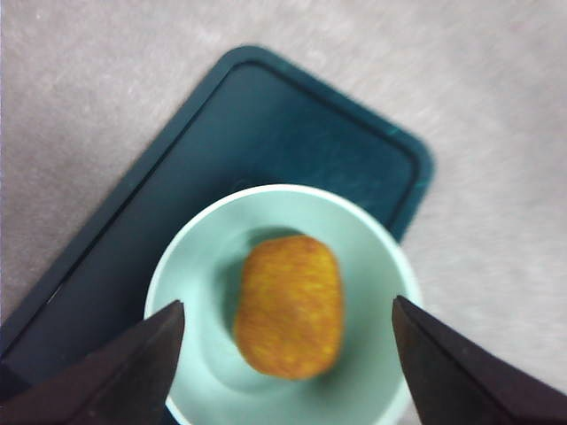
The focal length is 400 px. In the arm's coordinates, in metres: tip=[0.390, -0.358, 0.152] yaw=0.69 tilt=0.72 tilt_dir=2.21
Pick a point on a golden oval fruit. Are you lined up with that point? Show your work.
Golden oval fruit: pixel (289, 305)
Spot straight below the gripper: (285, 328)
Offset right in the picture: about 0.002 m
Offset up in the picture: about 0.010 m
Picture right, in the arm's axes = (cos(yaw), sin(yaw)) = (cos(0.69), sin(0.69)) = (0.771, 0.637)
Picture up, in the arm's axes = (-sin(yaw), cos(yaw)) = (-0.637, 0.771)
Move = offset right * picture right + offset up * picture up = 0.002 * (0.771, 0.637) + 0.010 * (-0.637, 0.771) = (-0.005, 0.009) m
Goal = tip + move = (0.390, -0.358) + (-0.005, 0.009) = (0.385, -0.349) m
Distance to move = sqrt((-0.005)^2 + 0.009^2) = 0.010 m
Lined up (within 0.02 m)? 0.010 < 0.02, so yes
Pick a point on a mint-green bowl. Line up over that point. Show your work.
Mint-green bowl: pixel (191, 292)
Spot straight below the gripper: (285, 328)
Offset right in the picture: about -0.049 m
Offset up in the picture: about 0.019 m
Picture right, in the arm's axes = (cos(yaw), sin(yaw)) = (cos(0.69), sin(0.69)) = (0.771, 0.637)
Picture up, in the arm's axes = (-sin(yaw), cos(yaw)) = (-0.637, 0.771)
Move = offset right * picture right + offset up * picture up = -0.049 * (0.771, 0.637) + 0.019 * (-0.637, 0.771) = (-0.050, -0.017) m
Goal = tip + move = (0.390, -0.358) + (-0.050, -0.017) = (0.340, -0.375) m
Distance to move = sqrt((-0.050)^2 + (-0.017)^2) = 0.053 m
Lined up before the move (within 0.02 m)? 0.053 >= 0.02, so no
